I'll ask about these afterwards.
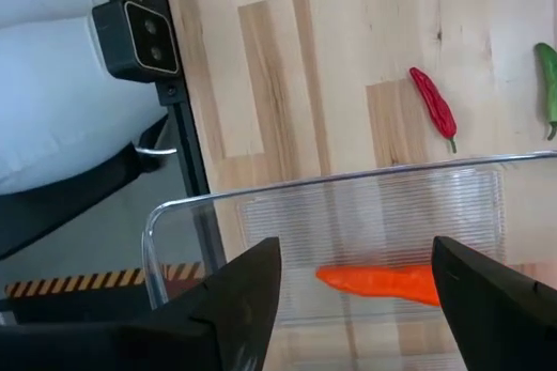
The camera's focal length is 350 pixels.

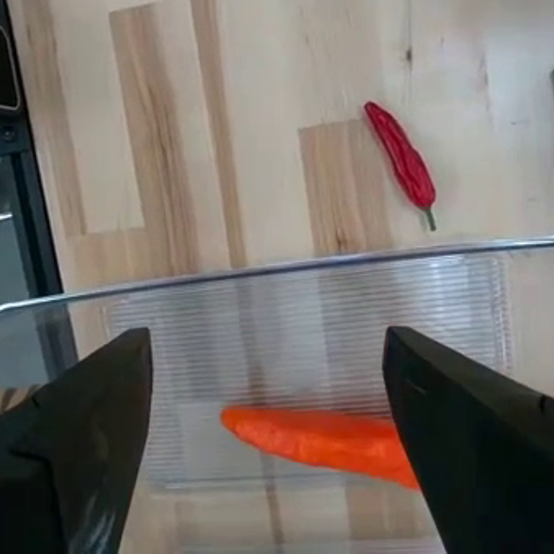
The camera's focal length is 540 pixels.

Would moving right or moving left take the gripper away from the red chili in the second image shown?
left
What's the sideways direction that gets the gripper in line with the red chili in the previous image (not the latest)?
right
